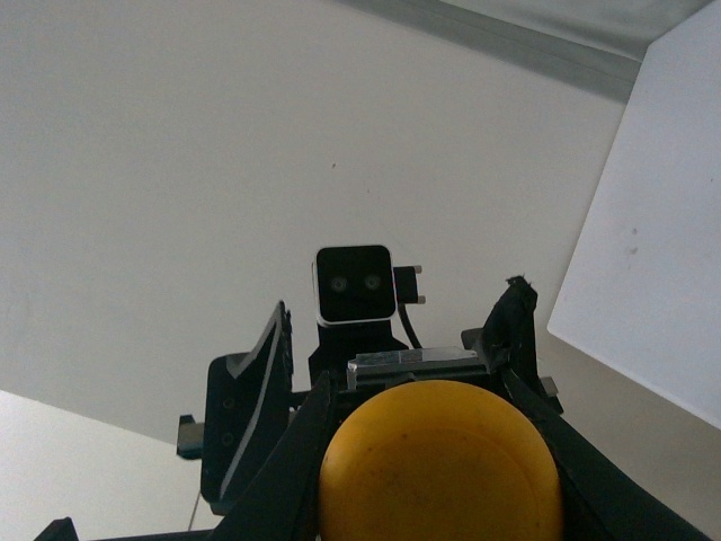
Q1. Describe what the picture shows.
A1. A rounded yellow-orange object sits in front of black mechanical parts and a small device with a dark square face, with plain pale surfaces behind them.

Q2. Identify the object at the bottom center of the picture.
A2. It is a rounded, smooth yellow-orange object that looks like a cap or dome.

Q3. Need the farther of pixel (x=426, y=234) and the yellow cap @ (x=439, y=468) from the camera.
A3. pixel (x=426, y=234)

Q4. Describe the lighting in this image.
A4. Dim, soft indoor light

